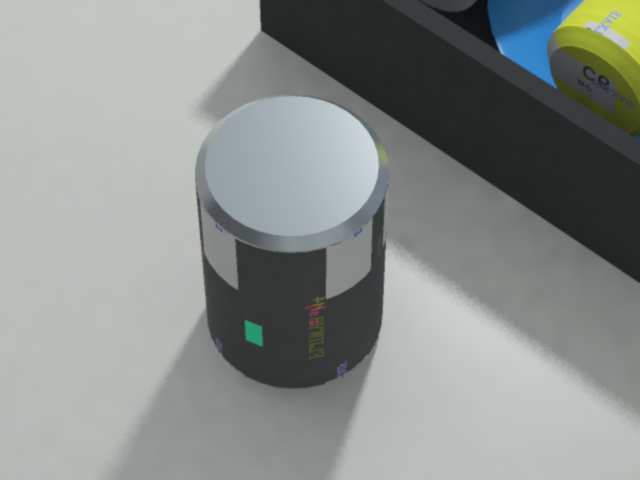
I'm wondering how far the spot at pixel <403, 11> is from the can near <293, 239>.
(1) 22.2 cm (2) 15.1 cm
=> 2
How far is the can near <293, 239> from me, looking through this camera?
(1) 144.2 cm (2) 75.5 cm
=> 2
From where this photo was taken, how far away is the spot at pixel <403, 11>?
(1) 121.4 cm (2) 86.3 cm
=> 2
Estimate the true distance between the spot at pixel <57, 112> and the spot at pixel <363, 214>.
(1) 12.3 cm (2) 21.9 cm
=> 2
Tell me the distance from the camera to the spot at pixel <638, 18>.
(1) 85.0 cm (2) 134.2 cm
=> 1
Please tell me whether the spot at pixel <279, 81> or the spot at pixel <262, 241> is farther from the camera.
(1) the spot at pixel <262, 241> (2) the spot at pixel <279, 81>
=> 2
Tell me how far into the scene the spot at pixel <57, 112> sits, measured from the camera.
(1) 92.7 cm (2) 172.2 cm
=> 1
distance camera the spot at pixel <222, 132>
(1) 35.8 cm (2) 78.2 cm (3) 7.5 cm (4) 16.4 cm
=> 2
